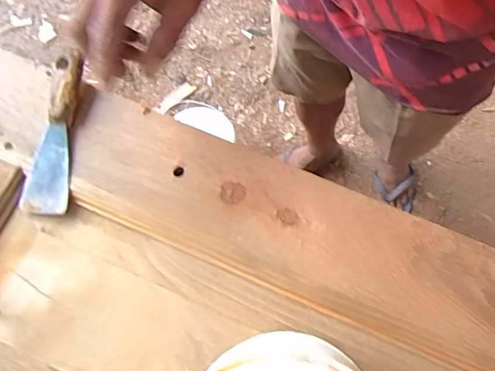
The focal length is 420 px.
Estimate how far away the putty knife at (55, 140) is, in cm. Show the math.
Opposite edges: (79, 52), (36, 214)
Real size across the view ≈ 16.5 cm
Size in the image = √((79 - 36)² + (214 - 52)²) = 168 px
Distance from the camera = focal length · real size / size in the image = 420 · 16.5 / 168 = 41.2 cm
